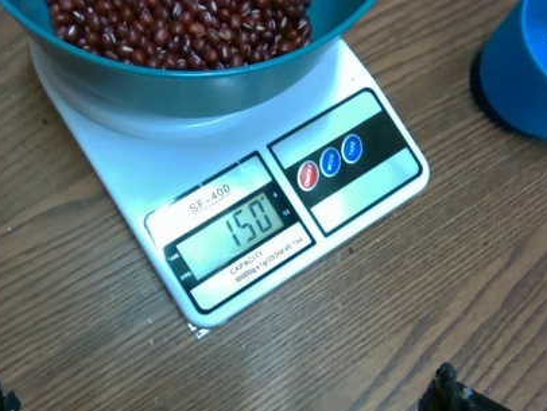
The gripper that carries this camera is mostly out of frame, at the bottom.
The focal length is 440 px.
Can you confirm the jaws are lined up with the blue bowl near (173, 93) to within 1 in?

No.

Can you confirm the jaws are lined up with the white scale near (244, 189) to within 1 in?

Yes.

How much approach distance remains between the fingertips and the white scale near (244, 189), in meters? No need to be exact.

0.14 m.

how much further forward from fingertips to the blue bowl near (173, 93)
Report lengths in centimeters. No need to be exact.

9 cm.

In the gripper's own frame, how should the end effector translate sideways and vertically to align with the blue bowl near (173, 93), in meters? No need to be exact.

Left: 0.02 m; up: 0.05 m.

